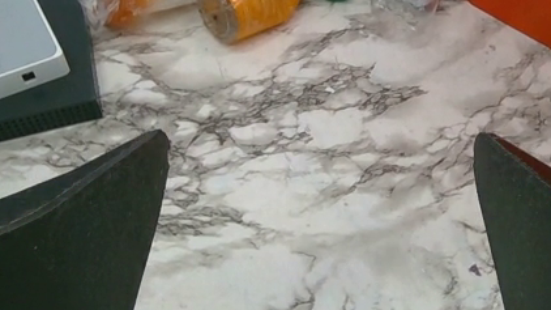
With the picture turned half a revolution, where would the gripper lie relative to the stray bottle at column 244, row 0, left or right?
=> left
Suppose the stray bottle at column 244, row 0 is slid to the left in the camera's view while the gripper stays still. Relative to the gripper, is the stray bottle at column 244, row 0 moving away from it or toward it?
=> away from it
